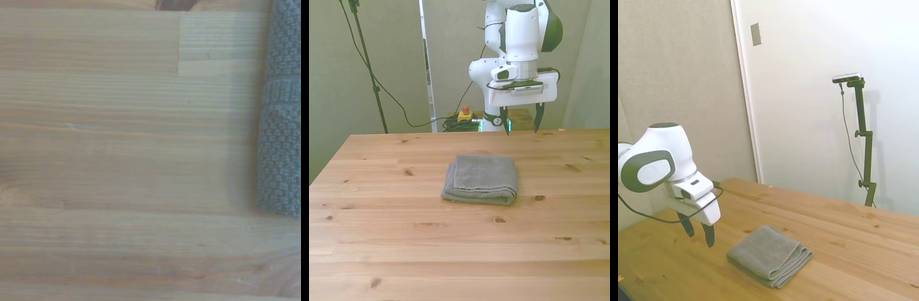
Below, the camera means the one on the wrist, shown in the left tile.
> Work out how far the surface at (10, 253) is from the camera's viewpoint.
25.1cm.
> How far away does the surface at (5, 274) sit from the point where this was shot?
25.0cm.
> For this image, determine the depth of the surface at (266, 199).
23.7cm.
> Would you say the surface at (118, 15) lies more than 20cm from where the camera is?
Yes.
